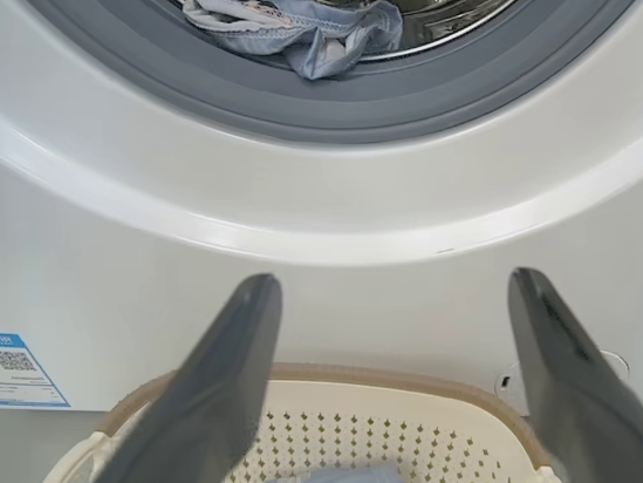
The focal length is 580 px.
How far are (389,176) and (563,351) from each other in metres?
0.261

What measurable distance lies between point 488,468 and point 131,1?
37.2 centimetres

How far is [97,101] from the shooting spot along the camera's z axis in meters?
0.313

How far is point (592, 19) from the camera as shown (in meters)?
0.249

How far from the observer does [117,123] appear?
1.057 ft

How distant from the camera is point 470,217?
0.341 meters

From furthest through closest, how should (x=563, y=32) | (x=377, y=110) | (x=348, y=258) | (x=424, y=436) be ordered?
1. (x=424, y=436)
2. (x=348, y=258)
3. (x=377, y=110)
4. (x=563, y=32)

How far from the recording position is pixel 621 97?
27.8cm

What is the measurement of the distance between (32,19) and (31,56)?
21 millimetres

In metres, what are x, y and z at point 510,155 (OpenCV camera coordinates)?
(0.107, -0.048, 0.313)

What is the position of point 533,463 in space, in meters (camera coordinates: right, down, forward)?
(0.131, 0.139, 0.353)

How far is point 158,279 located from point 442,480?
26.1 cm

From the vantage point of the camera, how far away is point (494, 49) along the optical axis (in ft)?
0.903

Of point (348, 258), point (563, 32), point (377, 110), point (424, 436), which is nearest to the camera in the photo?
point (563, 32)

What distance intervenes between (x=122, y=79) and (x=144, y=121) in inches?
1.04

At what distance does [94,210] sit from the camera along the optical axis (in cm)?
34.5

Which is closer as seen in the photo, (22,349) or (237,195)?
(237,195)

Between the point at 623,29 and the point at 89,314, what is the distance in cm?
37.6

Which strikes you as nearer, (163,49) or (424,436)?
(163,49)

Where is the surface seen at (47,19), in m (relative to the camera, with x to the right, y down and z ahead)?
(-0.129, -0.105, 0.279)

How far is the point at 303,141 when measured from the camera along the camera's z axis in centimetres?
32.1

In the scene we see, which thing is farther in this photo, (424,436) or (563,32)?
(424,436)

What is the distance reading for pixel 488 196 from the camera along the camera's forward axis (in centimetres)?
33.3
